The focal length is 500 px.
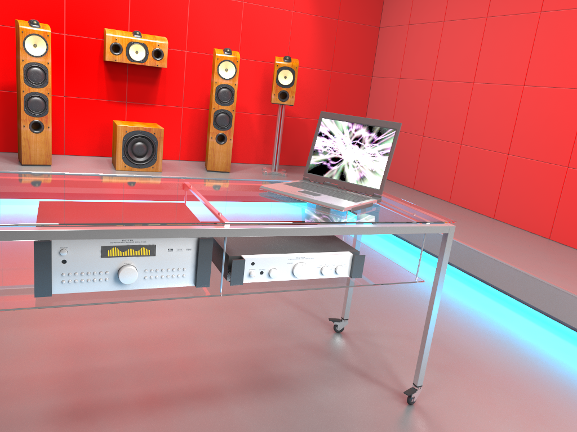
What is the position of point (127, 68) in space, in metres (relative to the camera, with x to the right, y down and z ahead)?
(-1.40, -1.29, 4.36)

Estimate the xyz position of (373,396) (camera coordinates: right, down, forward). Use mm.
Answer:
(312, 659, 1824)

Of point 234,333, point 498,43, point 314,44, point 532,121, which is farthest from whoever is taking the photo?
point 314,44

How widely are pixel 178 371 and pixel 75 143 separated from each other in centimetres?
315

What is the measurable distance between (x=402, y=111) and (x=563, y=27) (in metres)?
1.74

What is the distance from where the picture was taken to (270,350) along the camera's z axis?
205 cm

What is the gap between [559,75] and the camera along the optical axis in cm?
334

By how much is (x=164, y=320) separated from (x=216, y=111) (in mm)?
2458

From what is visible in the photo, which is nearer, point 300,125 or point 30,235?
point 30,235

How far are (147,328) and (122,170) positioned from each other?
85.8 inches

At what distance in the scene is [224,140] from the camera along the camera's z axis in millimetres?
4337

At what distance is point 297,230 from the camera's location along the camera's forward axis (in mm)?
1404

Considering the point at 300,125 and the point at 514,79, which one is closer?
the point at 514,79

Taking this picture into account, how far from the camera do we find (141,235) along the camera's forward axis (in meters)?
1.23

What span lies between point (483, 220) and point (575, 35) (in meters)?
1.37

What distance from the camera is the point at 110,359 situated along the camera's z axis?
1.85 meters

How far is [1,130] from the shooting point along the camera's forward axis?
410 cm

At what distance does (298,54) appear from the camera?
4946mm

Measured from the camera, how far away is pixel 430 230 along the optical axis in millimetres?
1603

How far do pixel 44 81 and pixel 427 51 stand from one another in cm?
322

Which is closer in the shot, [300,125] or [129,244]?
[129,244]

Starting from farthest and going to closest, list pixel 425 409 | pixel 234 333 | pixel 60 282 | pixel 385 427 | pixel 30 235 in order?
pixel 234 333 → pixel 425 409 → pixel 385 427 → pixel 60 282 → pixel 30 235

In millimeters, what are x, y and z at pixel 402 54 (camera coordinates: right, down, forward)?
(1111, -1572, 4867)
